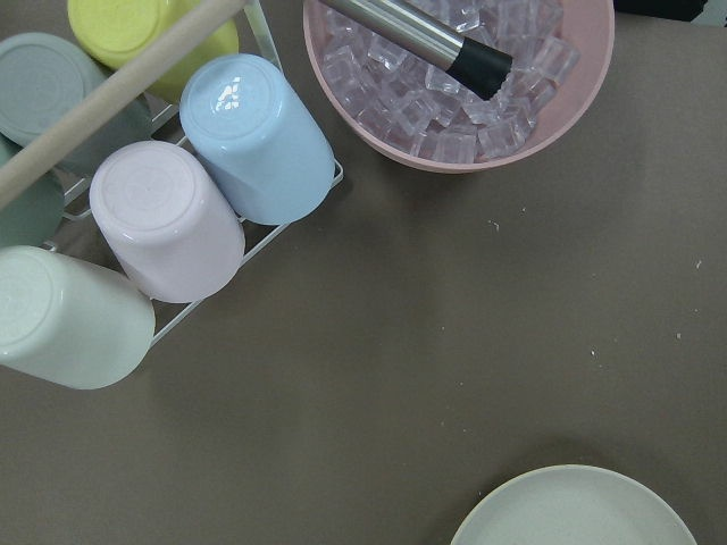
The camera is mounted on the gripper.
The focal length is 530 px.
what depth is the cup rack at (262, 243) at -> 16.1 inches or so.
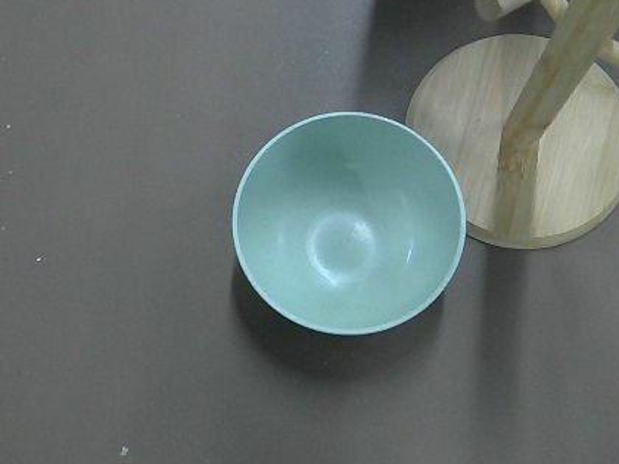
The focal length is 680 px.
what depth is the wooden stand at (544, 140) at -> 17.7 inches or so.
